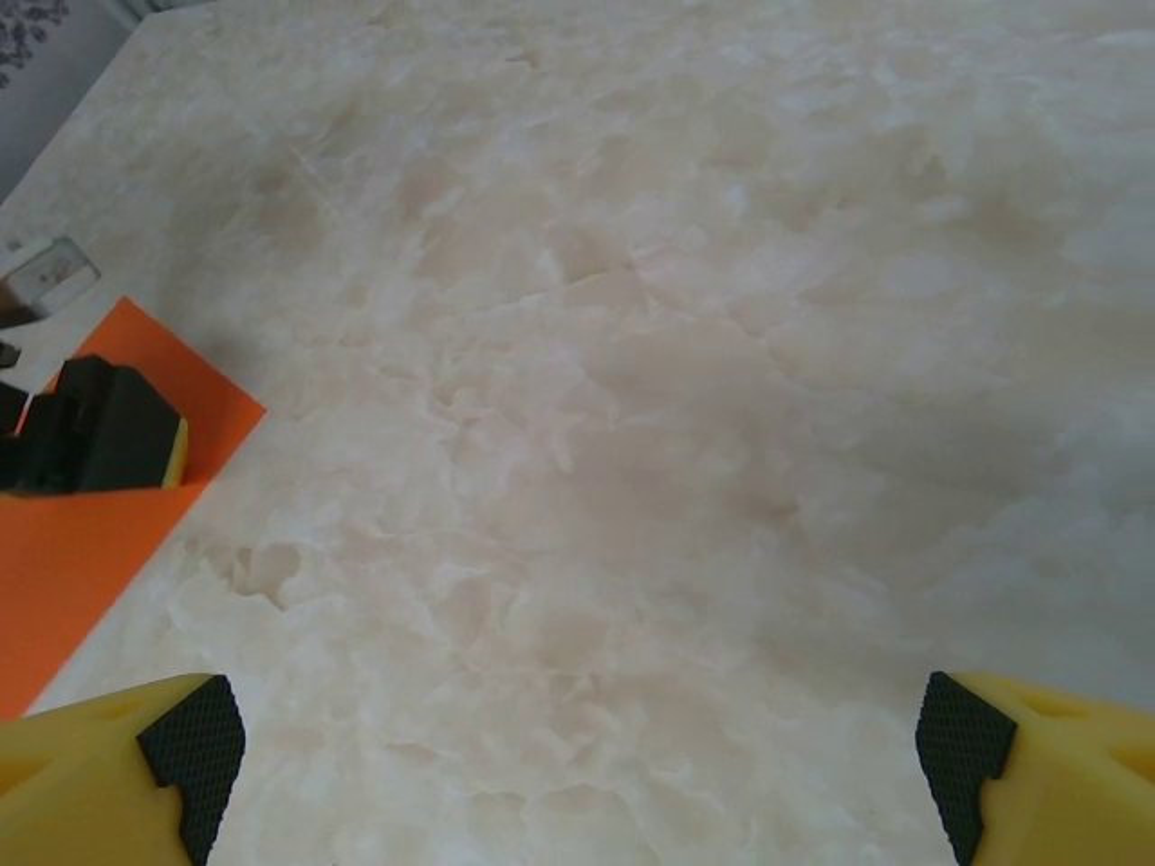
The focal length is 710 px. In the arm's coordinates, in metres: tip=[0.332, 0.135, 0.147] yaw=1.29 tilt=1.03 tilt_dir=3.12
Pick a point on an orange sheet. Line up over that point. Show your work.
Orange sheet: pixel (74, 549)
Spot straight below the gripper: (763, 782)
Error right in the picture ≈ -0.320 m
Error up in the picture ≈ 0.114 m
Picture right, in the arm's axes = (cos(yaw), sin(yaw)) = (cos(1.29), sin(1.29)) = (0.277, 0.961)
Picture up, in the arm's axes = (-sin(yaw), cos(yaw)) = (-0.961, 0.277)
Move = error right × picture right + error up × picture up = -0.320 × (0.277, 0.961) + 0.114 × (-0.961, 0.277) = (-0.198, -0.276) m
New position = tip + move = (0.332, 0.135) + (-0.198, -0.276) = (0.134, -0.141) m
Distance to move = √((-0.198)² + (-0.276)²) = 0.340 m
Lined up before moving (within 0.02 m)? 0.340 ≥ 0.02, so no
